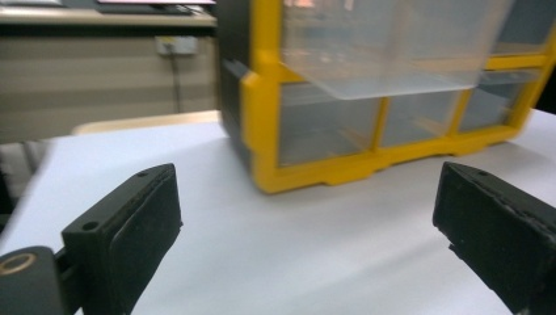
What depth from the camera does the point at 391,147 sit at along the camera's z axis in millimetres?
320

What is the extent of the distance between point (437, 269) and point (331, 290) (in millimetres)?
83

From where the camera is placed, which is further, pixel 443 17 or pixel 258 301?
pixel 443 17

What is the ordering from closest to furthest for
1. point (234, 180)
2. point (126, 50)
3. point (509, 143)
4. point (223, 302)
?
point (223, 302) → point (234, 180) → point (509, 143) → point (126, 50)

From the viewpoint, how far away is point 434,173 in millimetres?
322

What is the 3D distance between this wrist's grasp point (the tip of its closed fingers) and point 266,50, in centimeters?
11.9

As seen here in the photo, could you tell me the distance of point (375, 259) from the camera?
0.21 m

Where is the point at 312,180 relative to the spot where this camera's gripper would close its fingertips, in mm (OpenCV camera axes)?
(24, 15, 163)

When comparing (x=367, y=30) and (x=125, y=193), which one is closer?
(x=125, y=193)

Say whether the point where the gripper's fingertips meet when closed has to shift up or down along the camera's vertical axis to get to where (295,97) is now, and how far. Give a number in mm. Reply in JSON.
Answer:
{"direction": "up", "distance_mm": 55}

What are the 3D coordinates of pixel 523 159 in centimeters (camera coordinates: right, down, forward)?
(31.8, 0.2, 36.5)

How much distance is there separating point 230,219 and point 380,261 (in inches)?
4.86

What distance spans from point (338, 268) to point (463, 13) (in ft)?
0.87

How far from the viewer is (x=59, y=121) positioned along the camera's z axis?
1000 millimetres

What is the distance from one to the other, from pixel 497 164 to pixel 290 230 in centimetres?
28.9

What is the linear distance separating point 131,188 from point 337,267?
0.17m

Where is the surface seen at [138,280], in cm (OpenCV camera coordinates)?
(-3.4, 3.0, 6.9)

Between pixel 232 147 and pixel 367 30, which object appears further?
pixel 232 147

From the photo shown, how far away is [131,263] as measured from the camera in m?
0.07

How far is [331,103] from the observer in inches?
10.32

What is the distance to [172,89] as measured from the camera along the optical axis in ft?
3.70

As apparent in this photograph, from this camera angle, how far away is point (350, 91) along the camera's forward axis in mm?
247

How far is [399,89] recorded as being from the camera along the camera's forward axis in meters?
0.27

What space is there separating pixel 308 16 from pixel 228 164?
173 millimetres

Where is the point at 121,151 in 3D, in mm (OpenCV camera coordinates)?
(-182, -7, 328)

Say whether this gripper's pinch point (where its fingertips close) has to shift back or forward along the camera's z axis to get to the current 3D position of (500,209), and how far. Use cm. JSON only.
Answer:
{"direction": "back", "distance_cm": 4.4}

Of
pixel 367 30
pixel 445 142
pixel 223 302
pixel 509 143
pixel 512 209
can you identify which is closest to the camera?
pixel 512 209
